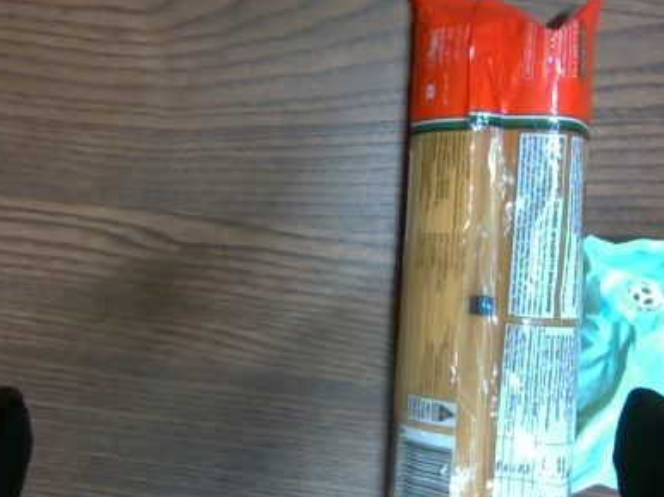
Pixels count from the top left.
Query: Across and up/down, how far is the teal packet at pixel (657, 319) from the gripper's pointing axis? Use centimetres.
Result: right by 15.0; down by 7.2
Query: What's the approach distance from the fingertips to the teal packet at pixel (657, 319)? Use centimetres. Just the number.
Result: 12.9
